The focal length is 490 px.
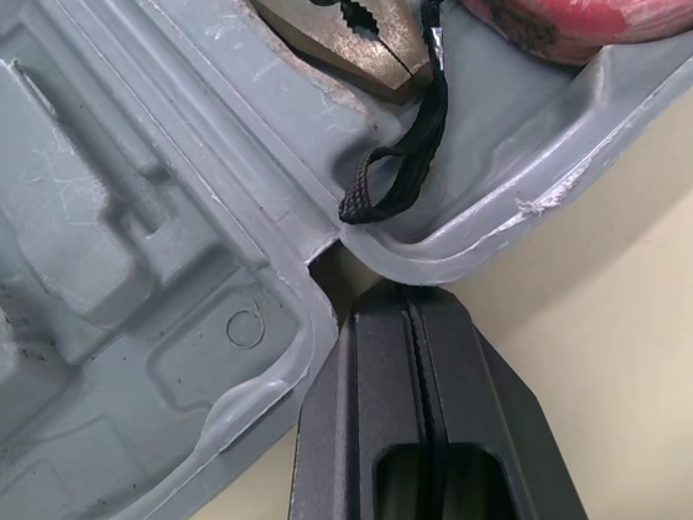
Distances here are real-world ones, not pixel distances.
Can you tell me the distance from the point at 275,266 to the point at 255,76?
40 millimetres

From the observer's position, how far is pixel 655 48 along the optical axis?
0.277ft

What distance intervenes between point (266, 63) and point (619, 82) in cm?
6.6

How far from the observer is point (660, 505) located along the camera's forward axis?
3.50 inches

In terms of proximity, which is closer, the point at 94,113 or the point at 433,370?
the point at 433,370

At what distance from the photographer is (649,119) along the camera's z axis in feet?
0.274

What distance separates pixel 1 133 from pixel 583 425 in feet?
0.439

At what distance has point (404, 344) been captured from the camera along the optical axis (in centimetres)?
7.6

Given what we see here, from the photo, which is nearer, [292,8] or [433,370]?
[433,370]

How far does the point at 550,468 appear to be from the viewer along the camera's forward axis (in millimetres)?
58

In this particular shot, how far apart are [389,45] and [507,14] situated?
24 mm

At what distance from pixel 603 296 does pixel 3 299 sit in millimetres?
122

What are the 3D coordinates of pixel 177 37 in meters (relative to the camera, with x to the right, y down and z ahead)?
(-0.035, -0.046, 0.099)

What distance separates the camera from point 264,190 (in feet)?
0.293

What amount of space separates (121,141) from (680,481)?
0.127 meters

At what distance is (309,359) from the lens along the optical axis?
0.266ft

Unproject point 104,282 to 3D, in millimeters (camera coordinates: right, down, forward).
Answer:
(-47, 4, 94)

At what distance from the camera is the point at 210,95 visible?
0.096 meters

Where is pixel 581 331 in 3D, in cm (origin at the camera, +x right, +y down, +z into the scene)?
(4.7, 1.4, 9.7)

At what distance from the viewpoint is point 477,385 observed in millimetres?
66
